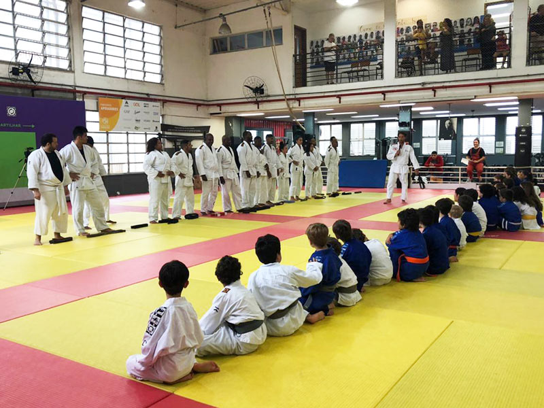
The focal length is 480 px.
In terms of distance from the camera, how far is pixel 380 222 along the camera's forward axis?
378 inches

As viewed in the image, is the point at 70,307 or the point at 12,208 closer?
the point at 70,307

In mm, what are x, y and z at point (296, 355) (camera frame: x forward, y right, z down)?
(3436, 173, 1085)

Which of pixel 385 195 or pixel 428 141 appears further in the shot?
pixel 428 141

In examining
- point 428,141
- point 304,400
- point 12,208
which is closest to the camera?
point 304,400

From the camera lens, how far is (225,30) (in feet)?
52.9

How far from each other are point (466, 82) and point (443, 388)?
1459 cm

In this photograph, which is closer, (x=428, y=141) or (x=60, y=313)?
(x=60, y=313)

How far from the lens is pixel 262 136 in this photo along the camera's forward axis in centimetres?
2486

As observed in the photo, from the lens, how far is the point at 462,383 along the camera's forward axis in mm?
2980

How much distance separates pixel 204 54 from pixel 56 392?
19.3 meters

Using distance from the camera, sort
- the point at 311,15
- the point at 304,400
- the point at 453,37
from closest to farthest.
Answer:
1. the point at 304,400
2. the point at 453,37
3. the point at 311,15

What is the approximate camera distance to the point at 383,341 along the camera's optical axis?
366 cm

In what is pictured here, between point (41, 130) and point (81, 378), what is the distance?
41.1ft

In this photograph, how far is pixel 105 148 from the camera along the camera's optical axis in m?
16.5

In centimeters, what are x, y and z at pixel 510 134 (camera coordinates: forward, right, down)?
(2352, 1170, -342)

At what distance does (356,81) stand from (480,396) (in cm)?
1618

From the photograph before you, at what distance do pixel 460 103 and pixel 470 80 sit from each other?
2.14m

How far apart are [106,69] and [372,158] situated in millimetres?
13858

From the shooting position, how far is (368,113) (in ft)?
72.5

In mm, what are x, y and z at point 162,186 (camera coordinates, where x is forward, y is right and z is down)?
(10023, -2283, -363)

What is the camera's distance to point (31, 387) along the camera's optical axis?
300 centimetres

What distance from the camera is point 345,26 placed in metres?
20.3
